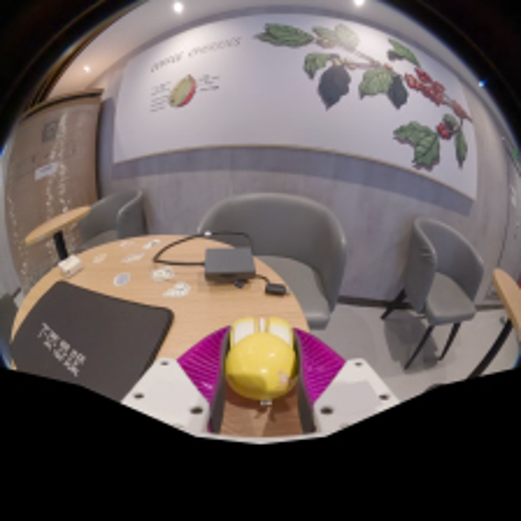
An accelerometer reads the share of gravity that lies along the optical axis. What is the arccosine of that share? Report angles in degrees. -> 61
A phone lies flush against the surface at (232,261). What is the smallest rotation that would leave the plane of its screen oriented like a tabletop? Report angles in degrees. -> 10
